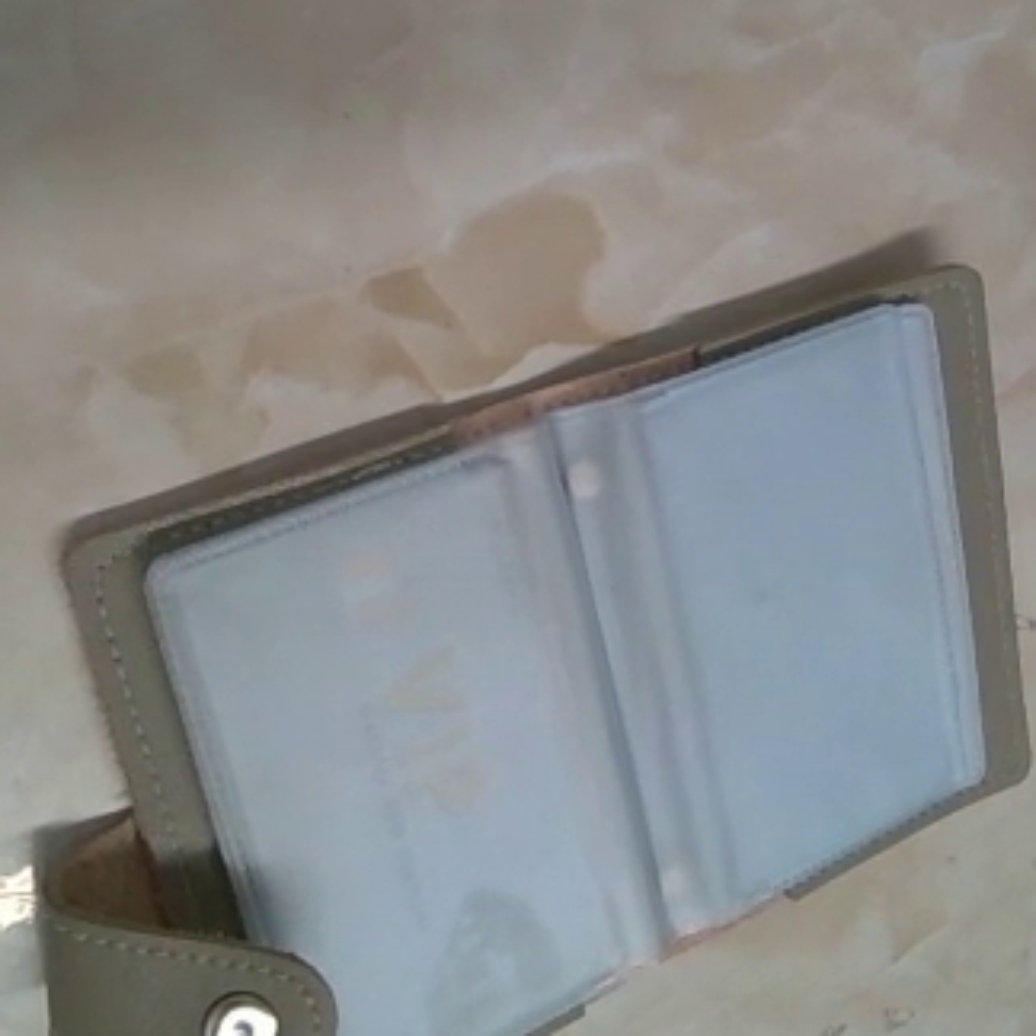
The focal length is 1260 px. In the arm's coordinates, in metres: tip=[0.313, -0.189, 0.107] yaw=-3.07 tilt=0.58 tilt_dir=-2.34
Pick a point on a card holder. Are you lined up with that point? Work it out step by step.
Card holder: pixel (503, 689)
Where the gripper would land: (200, 566)
Gap right in the image ~ 0.045 m
Gap up in the image ~ -0.022 m
Image right, in the arm's axes = (cos(yaw), sin(yaw)) = (cos(-3.07), sin(-3.07)) = (-0.997, -0.072)
Image up, in the arm's axes = (-sin(yaw), cos(yaw)) = (0.072, -0.997)
Move = gap right * image right + gap up * image up = 0.045 * (-0.997, -0.072) + (-0.022) * (0.072, -0.997) = (-0.046, 0.019) m
New position = tip + move = (0.313, -0.189) + (-0.046, 0.019) = (0.267, -0.170) m
Length of the move = sqrt((-0.046)**2 + 0.019**2) = 0.050 m
Lined up (within 0.02 m)? 0.050 >= 0.02, so no
